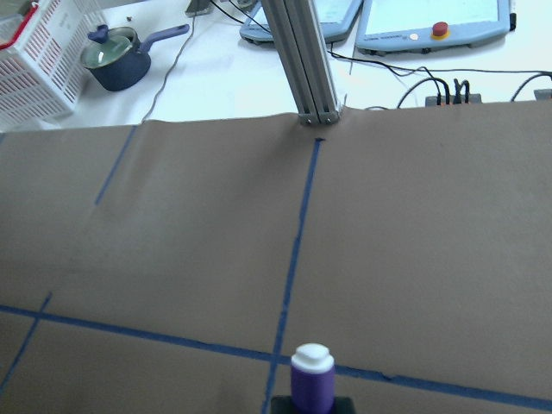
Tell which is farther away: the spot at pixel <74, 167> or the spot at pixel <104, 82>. spot at pixel <104, 82>
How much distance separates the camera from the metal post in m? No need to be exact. 0.56
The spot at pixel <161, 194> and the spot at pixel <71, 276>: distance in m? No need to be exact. 0.20
